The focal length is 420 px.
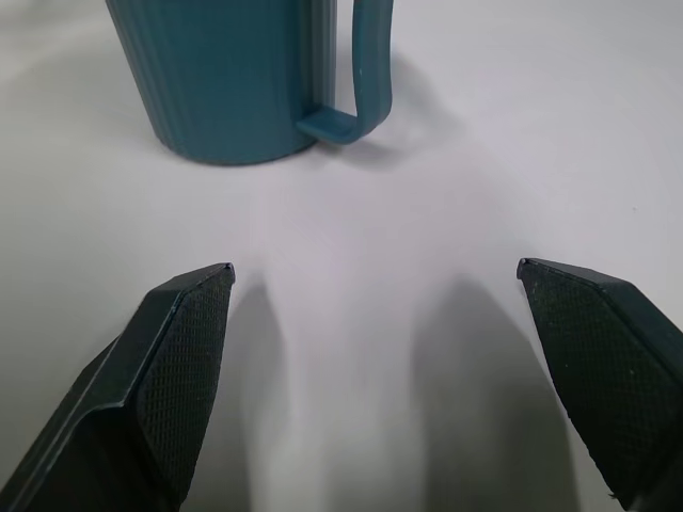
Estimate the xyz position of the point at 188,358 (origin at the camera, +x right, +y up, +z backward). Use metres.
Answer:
(-0.025, -0.018, -0.072)

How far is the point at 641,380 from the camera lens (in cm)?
6.2

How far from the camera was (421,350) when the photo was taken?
105 mm

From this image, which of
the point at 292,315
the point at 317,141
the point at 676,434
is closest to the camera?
the point at 676,434

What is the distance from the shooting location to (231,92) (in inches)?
4.96

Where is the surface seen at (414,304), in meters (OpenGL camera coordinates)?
(0.021, -0.013, -0.114)

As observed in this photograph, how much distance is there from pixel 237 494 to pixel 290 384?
0.025m

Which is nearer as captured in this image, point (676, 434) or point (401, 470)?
point (676, 434)

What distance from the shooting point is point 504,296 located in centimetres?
11.4

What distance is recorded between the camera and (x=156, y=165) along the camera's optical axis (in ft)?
0.502

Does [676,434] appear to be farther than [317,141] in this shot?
No

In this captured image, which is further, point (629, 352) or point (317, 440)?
point (317, 440)

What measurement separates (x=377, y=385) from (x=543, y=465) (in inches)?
1.50

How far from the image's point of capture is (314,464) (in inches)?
3.51

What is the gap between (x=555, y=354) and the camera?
8.4 cm

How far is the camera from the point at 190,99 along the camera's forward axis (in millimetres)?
129

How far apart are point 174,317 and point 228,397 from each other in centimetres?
3.8

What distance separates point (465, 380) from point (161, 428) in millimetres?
68

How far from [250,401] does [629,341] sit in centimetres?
7.6

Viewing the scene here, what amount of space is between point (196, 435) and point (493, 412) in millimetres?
63

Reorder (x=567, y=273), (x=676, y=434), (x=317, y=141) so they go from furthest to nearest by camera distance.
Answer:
(x=317, y=141)
(x=567, y=273)
(x=676, y=434)

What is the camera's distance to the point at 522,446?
8.9 centimetres

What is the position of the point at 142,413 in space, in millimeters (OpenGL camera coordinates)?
(-27, -22, -58)
